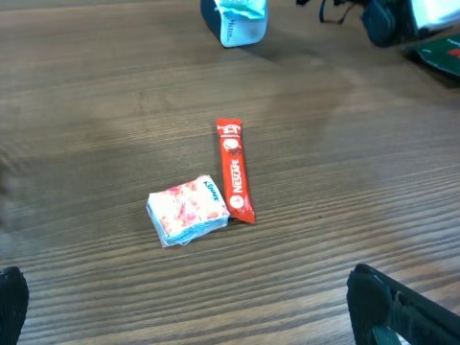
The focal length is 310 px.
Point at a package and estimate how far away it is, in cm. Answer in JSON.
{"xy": [186, 209], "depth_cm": 30.4}
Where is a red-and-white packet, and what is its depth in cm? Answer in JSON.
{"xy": [229, 125], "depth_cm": 40.7}
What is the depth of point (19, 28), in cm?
53.4
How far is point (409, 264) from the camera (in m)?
0.32
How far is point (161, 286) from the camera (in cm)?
28.7
